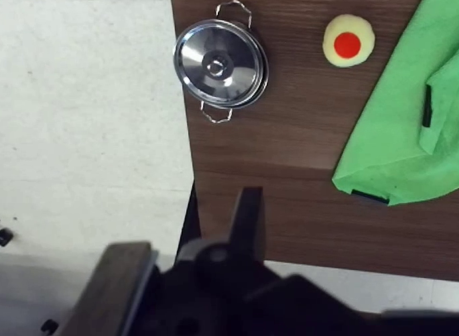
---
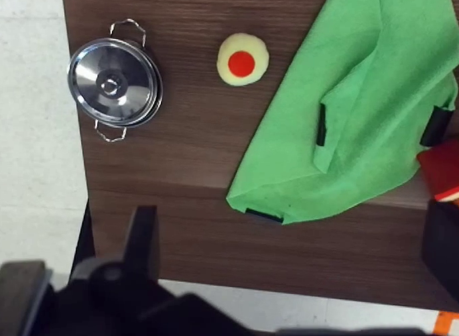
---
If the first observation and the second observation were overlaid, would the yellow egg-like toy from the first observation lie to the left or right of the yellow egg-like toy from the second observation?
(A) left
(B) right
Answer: B
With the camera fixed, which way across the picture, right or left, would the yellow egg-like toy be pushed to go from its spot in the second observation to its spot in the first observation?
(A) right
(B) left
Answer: A
